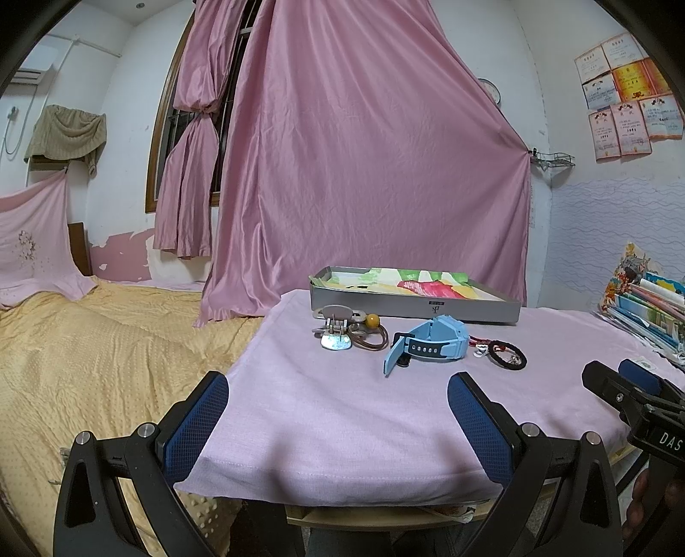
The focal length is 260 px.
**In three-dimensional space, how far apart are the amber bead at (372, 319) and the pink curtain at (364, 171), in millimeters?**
983

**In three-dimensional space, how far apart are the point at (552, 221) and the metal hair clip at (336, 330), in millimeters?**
1588

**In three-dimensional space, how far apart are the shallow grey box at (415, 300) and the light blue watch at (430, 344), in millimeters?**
111

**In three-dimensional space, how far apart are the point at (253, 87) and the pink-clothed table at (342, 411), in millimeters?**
1419

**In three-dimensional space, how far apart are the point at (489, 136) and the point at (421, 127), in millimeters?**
374

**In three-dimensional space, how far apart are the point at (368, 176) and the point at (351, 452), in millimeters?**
1159

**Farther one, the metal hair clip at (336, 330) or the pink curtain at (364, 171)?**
pink curtain

